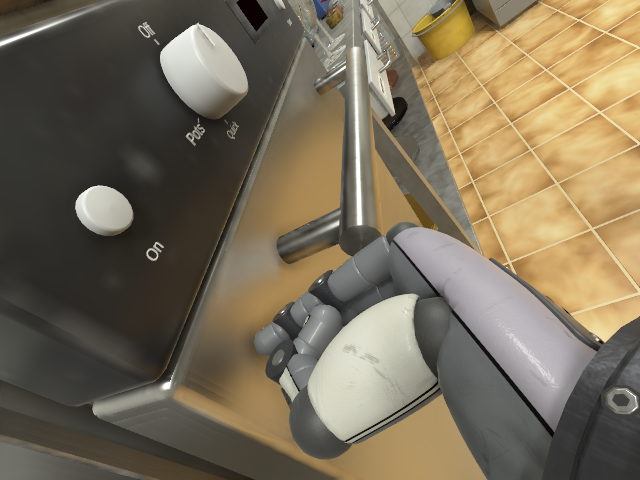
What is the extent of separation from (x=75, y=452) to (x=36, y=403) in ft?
0.10

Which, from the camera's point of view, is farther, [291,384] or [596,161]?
[596,161]

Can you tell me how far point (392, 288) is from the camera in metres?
0.14

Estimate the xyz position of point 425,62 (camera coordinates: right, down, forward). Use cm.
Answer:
(81.4, -137.0, 267.9)

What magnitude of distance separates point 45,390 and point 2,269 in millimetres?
56

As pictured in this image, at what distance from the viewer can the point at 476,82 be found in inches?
78.87

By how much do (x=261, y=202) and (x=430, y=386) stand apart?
0.15m

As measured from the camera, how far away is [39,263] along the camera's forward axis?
0.09 meters

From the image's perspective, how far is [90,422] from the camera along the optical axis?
0.591 ft

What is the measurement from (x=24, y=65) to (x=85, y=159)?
0.106 ft

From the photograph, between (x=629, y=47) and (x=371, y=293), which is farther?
(x=629, y=47)

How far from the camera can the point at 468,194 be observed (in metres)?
1.50

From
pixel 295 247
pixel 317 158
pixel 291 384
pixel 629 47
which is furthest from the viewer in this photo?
pixel 629 47

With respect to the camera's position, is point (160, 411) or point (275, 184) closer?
point (160, 411)

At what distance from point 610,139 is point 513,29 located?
1288 mm

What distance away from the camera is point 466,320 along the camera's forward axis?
7.0 centimetres

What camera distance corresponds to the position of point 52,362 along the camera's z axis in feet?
0.33

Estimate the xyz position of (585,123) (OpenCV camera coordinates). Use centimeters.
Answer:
(100.0, -43.9, 130.7)

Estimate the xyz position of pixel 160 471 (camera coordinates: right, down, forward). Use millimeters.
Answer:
(-90, 130, 195)

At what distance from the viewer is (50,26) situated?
0.12 m

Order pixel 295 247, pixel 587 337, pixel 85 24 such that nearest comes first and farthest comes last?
pixel 587 337 → pixel 85 24 → pixel 295 247

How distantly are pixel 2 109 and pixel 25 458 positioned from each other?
0.566ft

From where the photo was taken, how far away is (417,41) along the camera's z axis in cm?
277.4
